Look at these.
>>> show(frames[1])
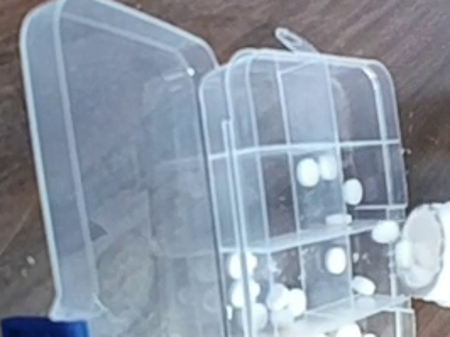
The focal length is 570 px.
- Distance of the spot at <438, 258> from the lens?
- 5.6in.
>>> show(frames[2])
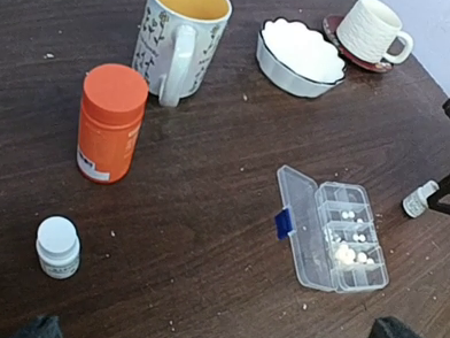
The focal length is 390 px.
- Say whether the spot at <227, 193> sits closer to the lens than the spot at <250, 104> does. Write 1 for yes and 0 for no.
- 1
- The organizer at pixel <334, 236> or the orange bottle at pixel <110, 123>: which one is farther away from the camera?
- The organizer.
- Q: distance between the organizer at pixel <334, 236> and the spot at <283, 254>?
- 2.5in.
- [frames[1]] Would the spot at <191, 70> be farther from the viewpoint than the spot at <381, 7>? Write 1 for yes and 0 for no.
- 0
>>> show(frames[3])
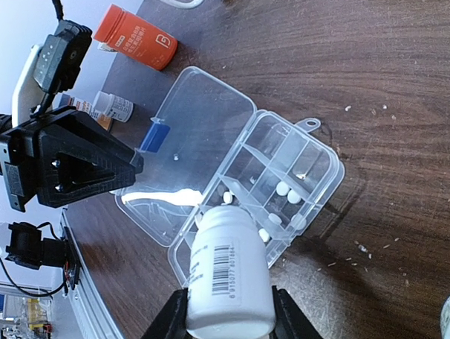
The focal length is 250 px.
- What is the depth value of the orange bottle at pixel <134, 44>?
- 10.8in.
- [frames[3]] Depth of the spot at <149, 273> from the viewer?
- 8.9in.
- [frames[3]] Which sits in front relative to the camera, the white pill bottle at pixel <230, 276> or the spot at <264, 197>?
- The white pill bottle at pixel <230, 276>.
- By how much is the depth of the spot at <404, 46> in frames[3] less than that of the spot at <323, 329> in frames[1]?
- 2.1in.
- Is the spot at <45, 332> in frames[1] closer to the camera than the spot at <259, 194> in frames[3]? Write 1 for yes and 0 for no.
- 1
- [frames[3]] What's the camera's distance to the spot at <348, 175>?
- 4.7in.
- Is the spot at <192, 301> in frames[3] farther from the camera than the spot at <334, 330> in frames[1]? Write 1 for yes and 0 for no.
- 0
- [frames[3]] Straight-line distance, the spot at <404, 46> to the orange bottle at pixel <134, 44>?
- 11.3in.
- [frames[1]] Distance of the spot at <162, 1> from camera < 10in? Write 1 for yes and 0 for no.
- 1
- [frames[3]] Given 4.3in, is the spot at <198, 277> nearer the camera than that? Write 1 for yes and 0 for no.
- 1
